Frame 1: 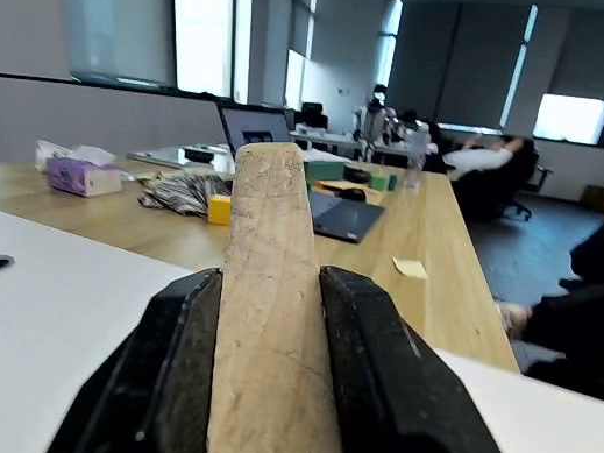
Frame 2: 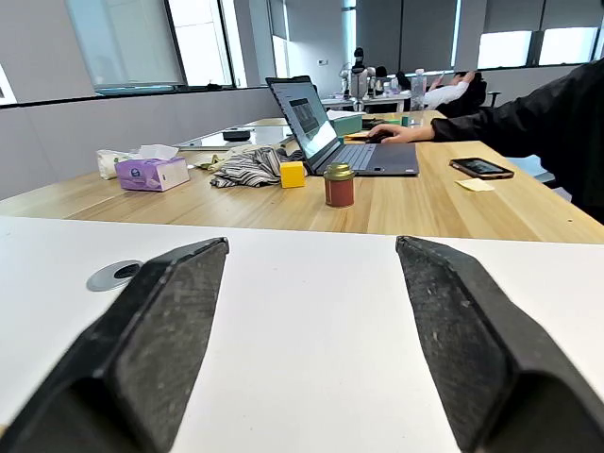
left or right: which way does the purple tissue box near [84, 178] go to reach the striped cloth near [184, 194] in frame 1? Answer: right
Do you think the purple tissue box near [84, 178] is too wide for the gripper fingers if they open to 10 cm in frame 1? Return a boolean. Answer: false
